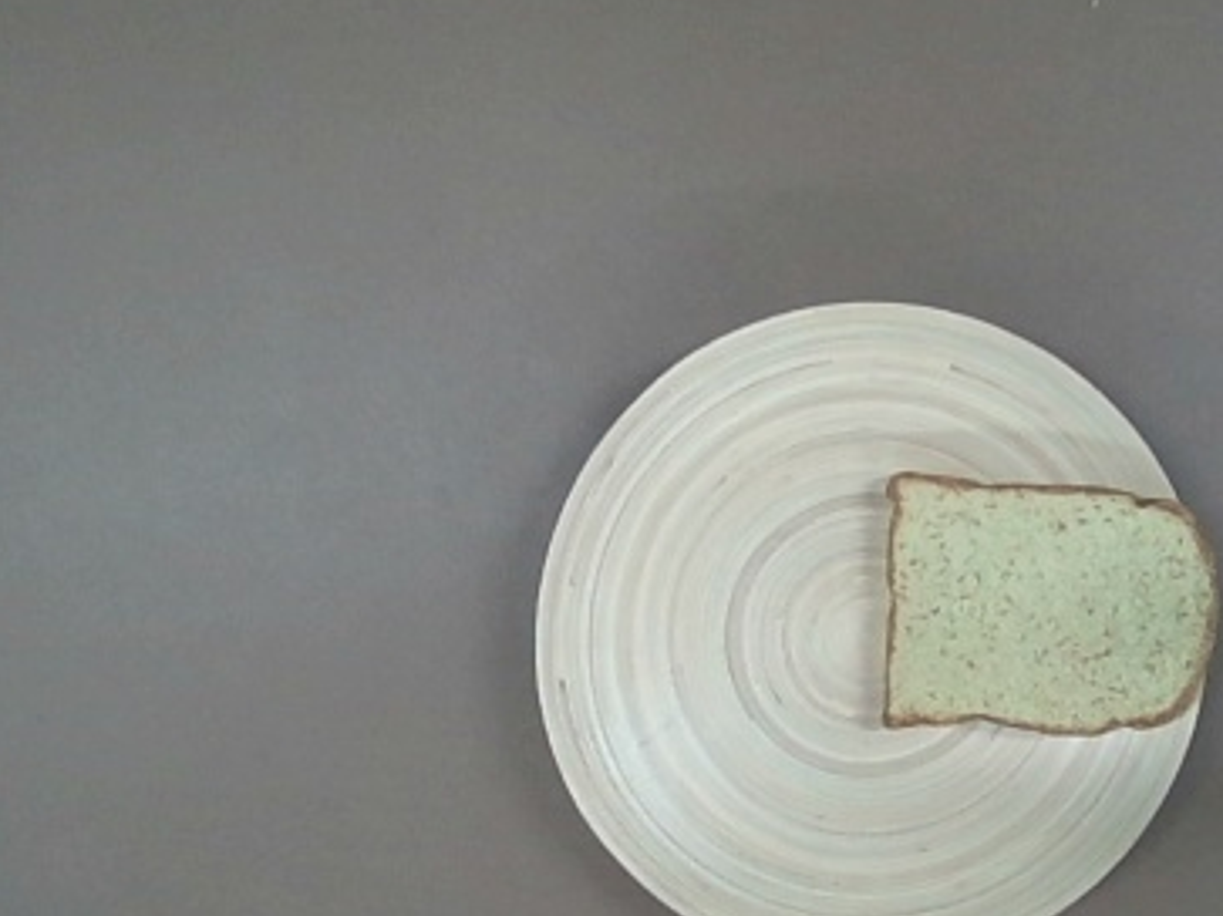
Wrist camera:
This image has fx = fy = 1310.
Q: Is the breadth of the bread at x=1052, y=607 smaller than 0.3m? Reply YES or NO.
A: YES
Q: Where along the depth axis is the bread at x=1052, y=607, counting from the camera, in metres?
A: roughly 0.581m
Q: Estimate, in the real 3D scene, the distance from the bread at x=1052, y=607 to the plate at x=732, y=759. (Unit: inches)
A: roughly 6.4in
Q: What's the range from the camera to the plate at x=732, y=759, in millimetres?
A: roughly 613mm
